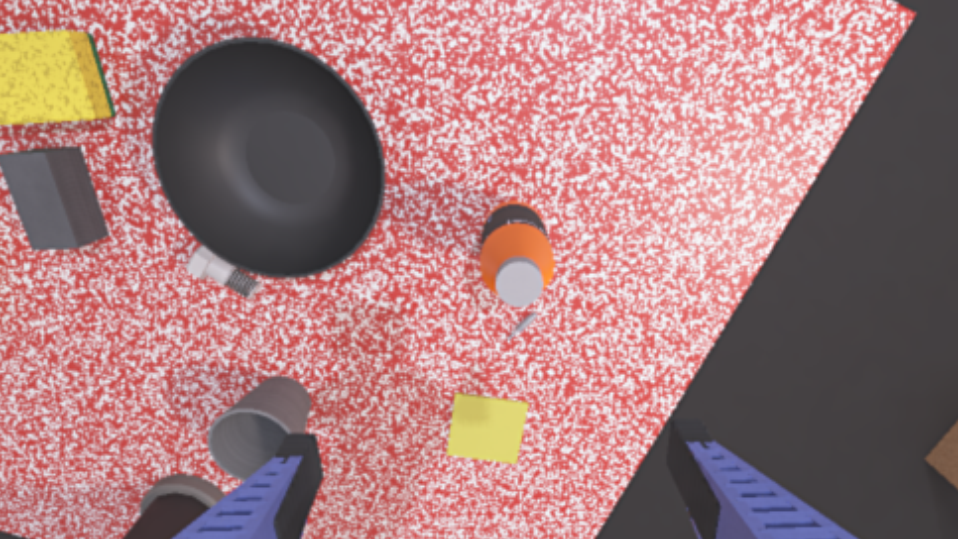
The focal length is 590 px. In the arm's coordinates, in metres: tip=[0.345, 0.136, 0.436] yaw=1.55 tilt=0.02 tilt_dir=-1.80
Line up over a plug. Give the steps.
Plug: at (524, 323)
Where the gripper would land: (494, 188)
Error right in the image ≈ 0.023 m
Error up in the image ≈ -0.119 m
Image right, in the arm's axes = (cos(yaw), sin(yaw)) = (cos(1.55), sin(1.55)) = (0.021, 1.000)
Image up, in the arm's axes = (-sin(yaw), cos(yaw)) = (-1.000, 0.021)
Move = error right × image right + error up × image up = 0.023 × (0.021, 1.000) + (-0.119) × (-1.000, 0.021) = (0.119, 0.021) m
New position = tip + move = (0.345, 0.136) + (0.119, 0.021) = (0.464, 0.157) m
Distance to move = √(0.119² + 0.021²) = 0.121 m
Lined up before the move (within 0.02 m)? 0.121 ≥ 0.02, so no
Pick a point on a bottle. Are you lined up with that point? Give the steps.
Bottle: at (516, 254)
Where the gripper would land: (494, 188)
Error right in the image ≈ 0.013 m
Error up in the image ≈ -0.022 m
Image right, in the arm's axes = (cos(yaw), sin(yaw)) = (cos(1.55), sin(1.55)) = (0.021, 1.000)
Image up, in the arm's axes = (-sin(yaw), cos(yaw)) = (-1.000, 0.021)
Move = error right × image right + error up × image up = 0.013 × (0.021, 1.000) + (-0.022) × (-1.000, 0.021) = (0.022, 0.013) m
New position = tip + move = (0.345, 0.136) + (0.022, 0.013) = (0.367, 0.149) m
Distance to move = √(0.022² + 0.013²) = 0.026 m
Lined up (within 0.02 m)? 0.026 ≥ 0.02, so no
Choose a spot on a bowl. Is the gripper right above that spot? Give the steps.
Bowl: at (268, 157)
Where the gripper would land: (494, 188)
Error right in the image ≈ -0.180 m
Error up in the image ≈ 0.031 m
Image right, in the arm's axes = (cos(yaw), sin(yaw)) = (cos(1.55), sin(1.55)) = (0.021, 1.000)
Image up, in the arm's axes = (-sin(yaw), cos(yaw)) = (-1.000, 0.021)
Move = error right × image right + error up × image up = -0.180 × (0.021, 1.000) + 0.031 × (-1.000, 0.021) = (-0.035, -0.179) m
New position = tip + move = (0.345, 0.136) + (-0.035, -0.179) = (0.310, -0.043) m
Distance to move = √((-0.035)² + (-0.179)²) = 0.182 m
Lined up (within 0.02 m)? 0.182 ≥ 0.02, so no
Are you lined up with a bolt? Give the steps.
Bolt: at (221, 272)
Where the gripper would land: (494, 188)
Error right in the image ≈ -0.230 m
Error up in the image ≈ -0.056 m
Image right, in the arm's axes = (cos(yaw), sin(yaw)) = (cos(1.55), sin(1.55)) = (0.021, 1.000)
Image up, in the arm's axes = (-sin(yaw), cos(yaw)) = (-1.000, 0.021)
Move = error right × image right + error up × image up = -0.230 × (0.021, 1.000) + (-0.056) × (-1.000, 0.021) = (0.051, -0.231) m
New position = tip + move = (0.345, 0.136) + (0.051, -0.231) = (0.396, -0.095) m
Distance to move = √(0.051² + (-0.231)²) = 0.237 m
Lined up (within 0.02 m)? 0.237 ≥ 0.02, so no
